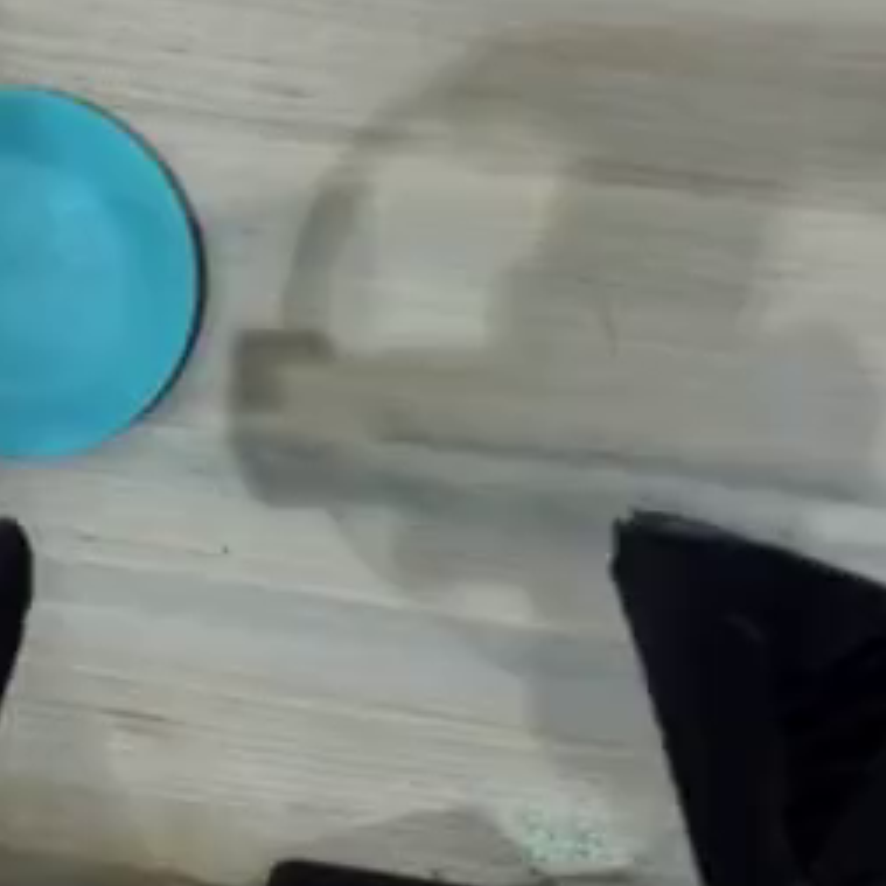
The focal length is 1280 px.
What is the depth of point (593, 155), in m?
0.385
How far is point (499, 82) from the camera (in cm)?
38.3
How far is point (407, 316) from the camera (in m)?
0.401
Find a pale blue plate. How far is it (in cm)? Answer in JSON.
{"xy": [22, 232], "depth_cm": 40.2}
